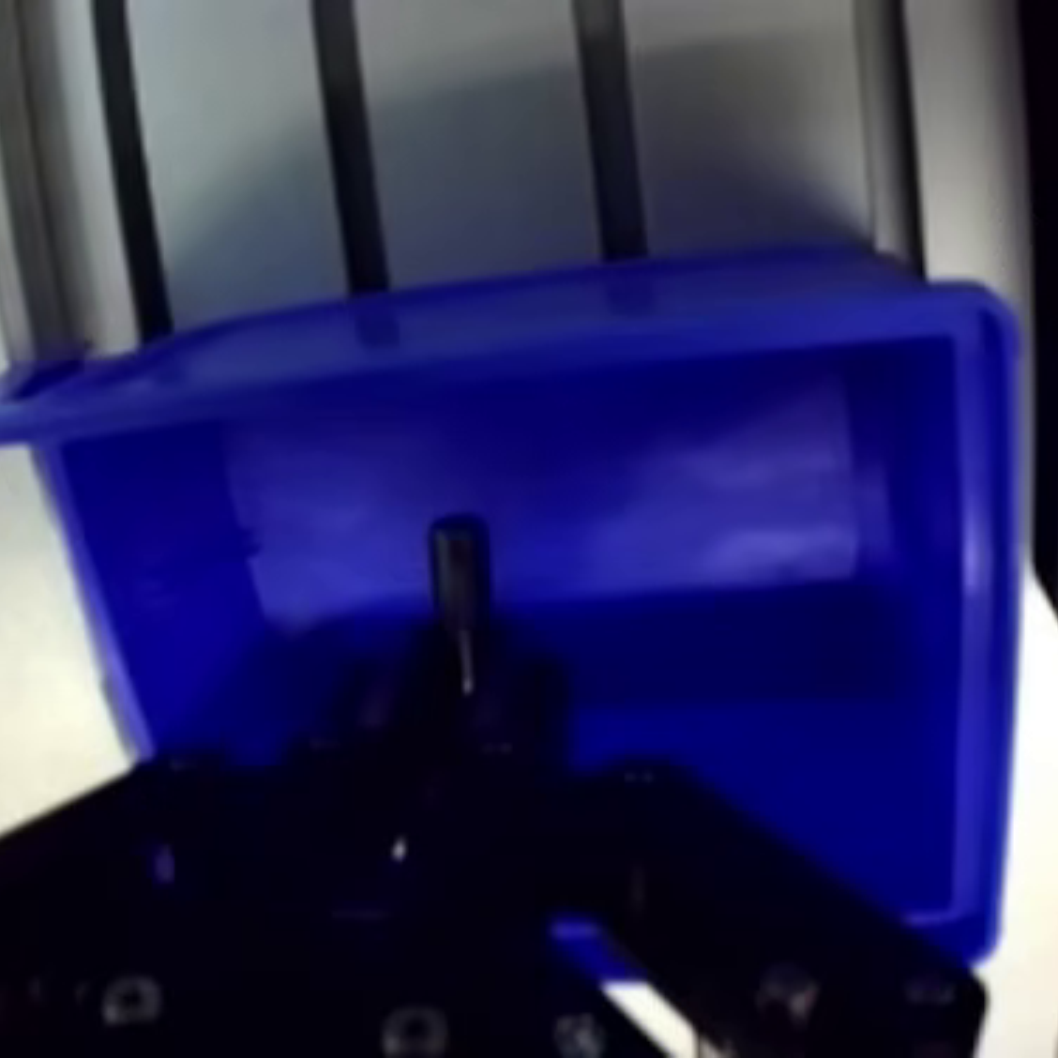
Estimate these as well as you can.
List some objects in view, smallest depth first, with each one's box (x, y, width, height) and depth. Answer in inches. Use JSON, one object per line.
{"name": "metal nut", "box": [101, 976, 62, 51], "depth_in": 3.1}
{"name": "metal nut", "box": [903, 974, 54, 33], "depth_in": 3.6}
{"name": "metal nut", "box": [757, 965, 65, 62], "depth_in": 3.7}
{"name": "black rod", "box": [93, 0, 81, 340], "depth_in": 7.2}
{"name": "black rod", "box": [312, 0, 76, 293], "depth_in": 7.4}
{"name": "black rod", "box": [574, 0, 73, 262], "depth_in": 7.5}

